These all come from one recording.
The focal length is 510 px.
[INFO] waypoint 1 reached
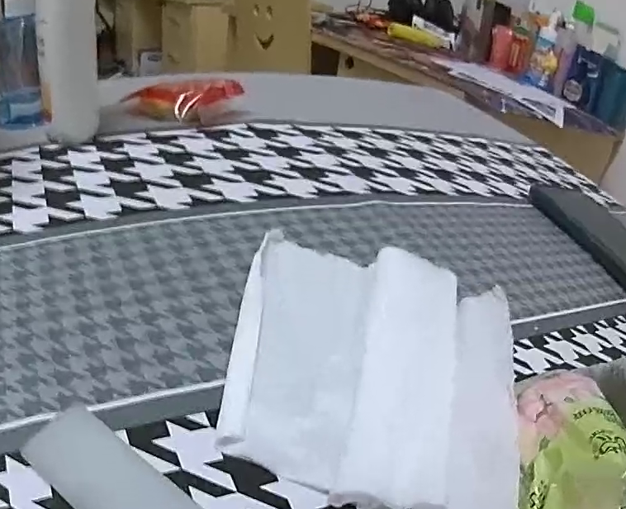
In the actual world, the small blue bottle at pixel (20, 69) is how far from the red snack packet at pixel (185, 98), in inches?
Approximately 4.8 in.
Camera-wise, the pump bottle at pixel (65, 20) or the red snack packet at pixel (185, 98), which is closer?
The pump bottle.
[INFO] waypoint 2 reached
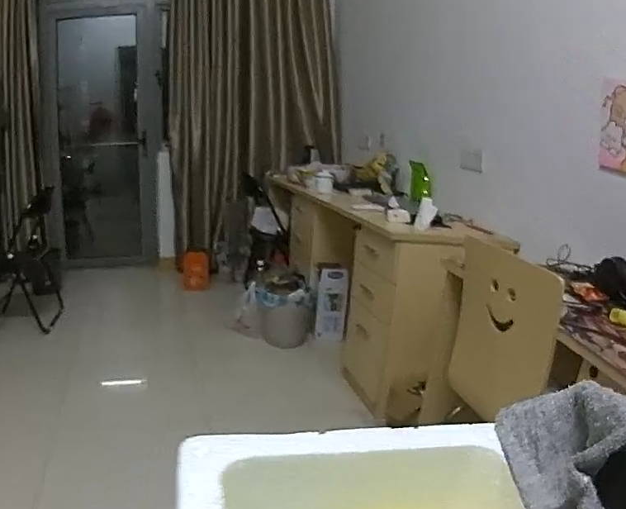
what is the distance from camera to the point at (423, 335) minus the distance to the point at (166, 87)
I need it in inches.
Approximately -62.3 in.
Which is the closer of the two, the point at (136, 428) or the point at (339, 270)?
The point at (136, 428).
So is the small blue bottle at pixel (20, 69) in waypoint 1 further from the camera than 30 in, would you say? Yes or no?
No.
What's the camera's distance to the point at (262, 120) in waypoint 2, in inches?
Approximately 139.6 in.
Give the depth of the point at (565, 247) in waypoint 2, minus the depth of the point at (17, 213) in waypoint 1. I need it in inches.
52.1 in.
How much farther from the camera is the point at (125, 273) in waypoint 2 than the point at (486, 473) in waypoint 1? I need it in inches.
131.7 in.
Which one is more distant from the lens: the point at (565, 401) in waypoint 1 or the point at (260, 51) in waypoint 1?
The point at (260, 51) in waypoint 1.
